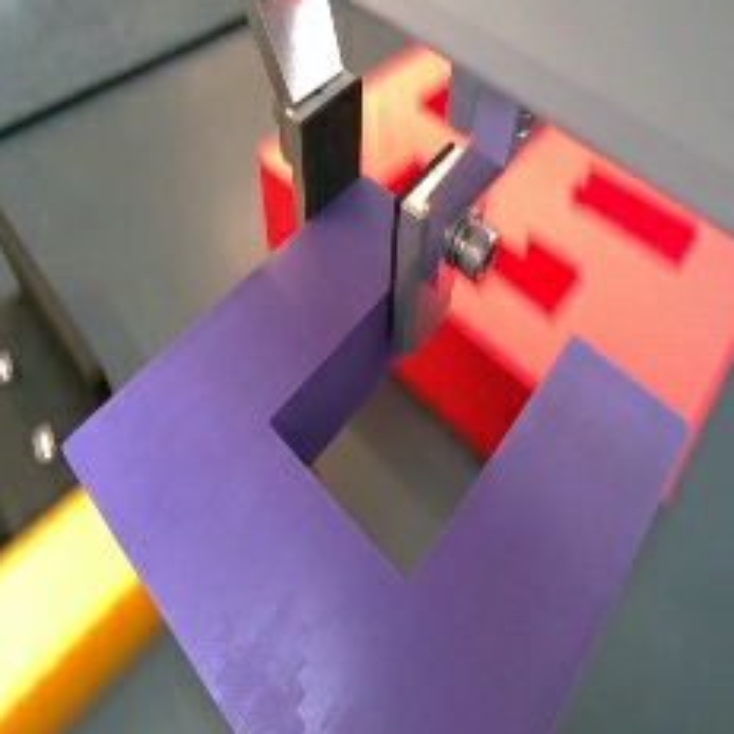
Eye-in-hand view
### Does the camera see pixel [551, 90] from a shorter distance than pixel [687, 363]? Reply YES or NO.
YES.

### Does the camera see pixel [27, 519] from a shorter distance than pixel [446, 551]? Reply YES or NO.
NO.

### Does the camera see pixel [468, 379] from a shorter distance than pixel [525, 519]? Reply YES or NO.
NO.

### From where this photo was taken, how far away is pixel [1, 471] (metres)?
0.222 metres.

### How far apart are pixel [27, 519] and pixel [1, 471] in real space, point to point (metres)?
0.027 metres.

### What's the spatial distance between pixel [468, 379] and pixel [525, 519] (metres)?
0.124 metres.

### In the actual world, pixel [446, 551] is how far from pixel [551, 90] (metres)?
0.069 metres.

